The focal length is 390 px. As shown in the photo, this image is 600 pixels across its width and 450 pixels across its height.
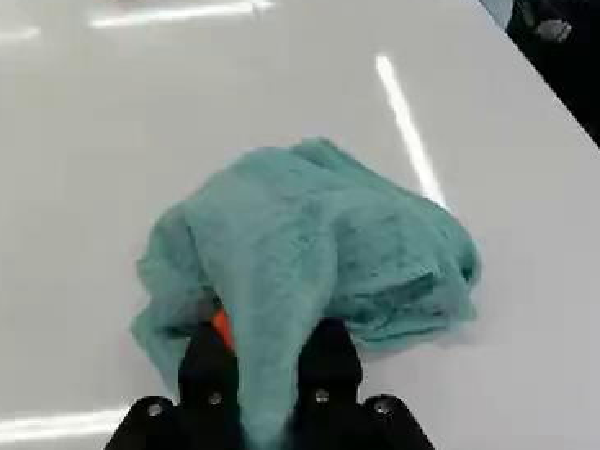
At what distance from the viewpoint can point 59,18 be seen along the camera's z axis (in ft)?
1.252

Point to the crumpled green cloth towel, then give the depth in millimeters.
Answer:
(291, 218), 165 millimeters

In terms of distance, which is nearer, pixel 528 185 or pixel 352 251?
pixel 352 251

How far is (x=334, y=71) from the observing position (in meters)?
0.332

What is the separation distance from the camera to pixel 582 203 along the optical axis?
0.850ft

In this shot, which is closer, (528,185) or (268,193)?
(268,193)

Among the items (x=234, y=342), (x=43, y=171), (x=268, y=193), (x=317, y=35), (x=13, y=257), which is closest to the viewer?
(x=234, y=342)

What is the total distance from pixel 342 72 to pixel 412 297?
21.1 centimetres

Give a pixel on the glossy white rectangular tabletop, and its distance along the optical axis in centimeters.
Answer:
(38, 259), 22.6 centimeters

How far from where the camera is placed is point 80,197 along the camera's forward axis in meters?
0.253

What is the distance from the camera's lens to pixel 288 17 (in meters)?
0.378

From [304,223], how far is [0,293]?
18.8cm

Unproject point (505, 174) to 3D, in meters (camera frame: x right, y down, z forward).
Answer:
(0.135, -0.033, 0.271)

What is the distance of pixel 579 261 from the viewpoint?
23.5cm

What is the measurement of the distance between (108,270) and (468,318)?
0.662ft

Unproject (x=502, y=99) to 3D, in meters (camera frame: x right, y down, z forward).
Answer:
(0.153, -0.095, 0.314)

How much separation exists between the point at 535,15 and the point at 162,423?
52.53 inches

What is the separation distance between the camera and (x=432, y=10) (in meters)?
0.385

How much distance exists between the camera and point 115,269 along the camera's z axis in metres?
0.223
